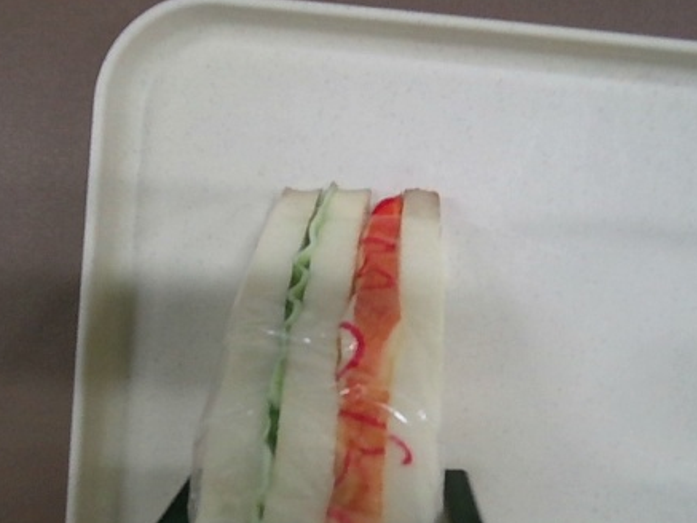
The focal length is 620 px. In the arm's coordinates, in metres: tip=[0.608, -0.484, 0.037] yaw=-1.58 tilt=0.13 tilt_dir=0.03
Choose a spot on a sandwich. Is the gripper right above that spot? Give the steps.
Sandwich: pixel (327, 432)
Spot straight below the gripper: (333, 494)
Error right in the image: about 0.003 m
Error up in the image: about 0.027 m
Image right, in the arm's axes = (cos(yaw), sin(yaw)) = (cos(-1.58), sin(-1.58)) = (-0.009, -1.000)
Image up, in the arm's axes = (-sin(yaw), cos(yaw)) = (1.000, -0.009)
Move = error right * image right + error up * image up = 0.003 * (-0.009, -1.000) + 0.027 * (1.000, -0.009) = (0.027, -0.003) m
Goal = tip + move = (0.608, -0.484) + (0.027, -0.003) = (0.635, -0.487) m
Distance to move = sqrt(0.027^2 + (-0.003)^2) = 0.027 m
Lined up (within 0.02 m)? 0.027 >= 0.02, so no
